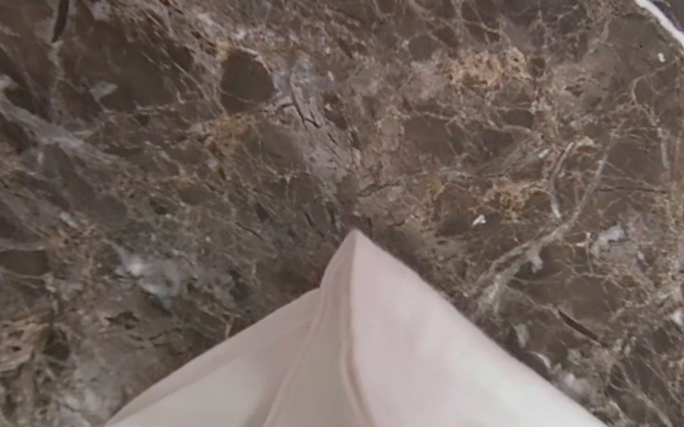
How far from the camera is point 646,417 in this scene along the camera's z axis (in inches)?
7.39

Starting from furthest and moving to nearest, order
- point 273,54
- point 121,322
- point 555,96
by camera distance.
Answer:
point 555,96, point 273,54, point 121,322

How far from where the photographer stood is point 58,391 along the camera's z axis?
0.142 metres

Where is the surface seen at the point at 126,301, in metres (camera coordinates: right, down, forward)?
(-0.054, 0.021, 0.150)

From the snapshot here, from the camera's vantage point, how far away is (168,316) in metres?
0.152

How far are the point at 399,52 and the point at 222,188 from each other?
0.069m

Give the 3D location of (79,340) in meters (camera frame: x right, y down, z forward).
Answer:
(-0.064, 0.029, 0.145)

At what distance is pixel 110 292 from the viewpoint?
149 millimetres

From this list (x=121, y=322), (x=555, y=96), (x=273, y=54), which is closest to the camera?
(x=121, y=322)

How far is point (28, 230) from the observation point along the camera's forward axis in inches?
5.77

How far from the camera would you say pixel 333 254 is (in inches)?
6.58

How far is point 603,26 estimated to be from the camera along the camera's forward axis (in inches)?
8.38

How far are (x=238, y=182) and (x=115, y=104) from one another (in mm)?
36

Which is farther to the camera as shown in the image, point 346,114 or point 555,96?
point 555,96

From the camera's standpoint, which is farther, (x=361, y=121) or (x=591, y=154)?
(x=591, y=154)

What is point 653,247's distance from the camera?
0.661ft

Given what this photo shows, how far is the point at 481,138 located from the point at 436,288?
0.049 metres

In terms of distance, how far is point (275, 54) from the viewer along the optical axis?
0.174 m

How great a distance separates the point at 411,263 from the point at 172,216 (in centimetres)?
6.8

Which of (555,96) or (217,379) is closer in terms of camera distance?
(217,379)

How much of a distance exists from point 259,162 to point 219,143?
0.012 metres

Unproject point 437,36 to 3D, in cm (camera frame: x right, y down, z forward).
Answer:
(3.1, -5.3, 19.1)

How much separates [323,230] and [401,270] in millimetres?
25
